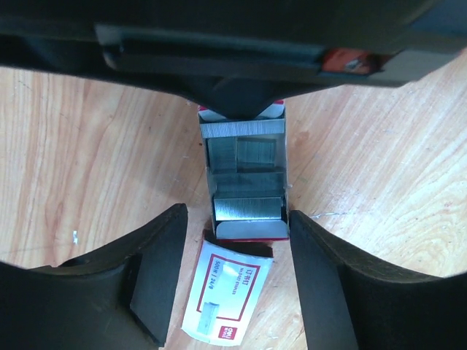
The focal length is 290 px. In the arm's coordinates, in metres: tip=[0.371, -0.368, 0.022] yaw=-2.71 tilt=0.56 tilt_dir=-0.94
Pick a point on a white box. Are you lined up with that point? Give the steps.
White box: pixel (229, 280)
Spot straight below the gripper: (236, 212)
Error right in the picture ≈ -0.002 m
Error up in the picture ≈ -0.035 m
Picture right, in the arm's axes = (cos(yaw), sin(yaw)) = (cos(-2.71), sin(-2.71)) = (-0.908, -0.418)
Picture up, in the arm's axes = (-sin(yaw), cos(yaw)) = (0.418, -0.908)
Move = error right · picture right + error up · picture up = -0.002 · (-0.908, -0.418) + (-0.035) · (0.418, -0.908) = (-0.013, 0.033) m
Target = tip + move = (0.371, -0.368) + (-0.013, 0.033) = (0.358, -0.335) m
Distance to move = √((-0.013)² + 0.033²) = 0.035 m
Lined up (within 0.02 m)? 0.035 ≥ 0.02, so no
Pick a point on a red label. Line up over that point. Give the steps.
Red label: pixel (228, 332)
Spot straight below the gripper: (236, 212)
Error right in the picture ≈ -0.003 m
Error up in the picture ≈ -0.076 m
Picture right, in the arm's axes = (cos(yaw), sin(yaw)) = (cos(-2.71), sin(-2.71)) = (-0.908, -0.418)
Picture up, in the arm's axes = (-sin(yaw), cos(yaw)) = (0.418, -0.908)
Move = error right · picture right + error up · picture up = -0.003 · (-0.908, -0.418) + (-0.076) · (0.418, -0.908) = (-0.029, 0.070) m
Target = tip + move = (0.371, -0.368) + (-0.029, 0.070) = (0.342, -0.298) m
Distance to move = √((-0.029)² + 0.070²) = 0.076 m
Lined up already (within 0.02 m)? 0.076 ≥ 0.02, so no
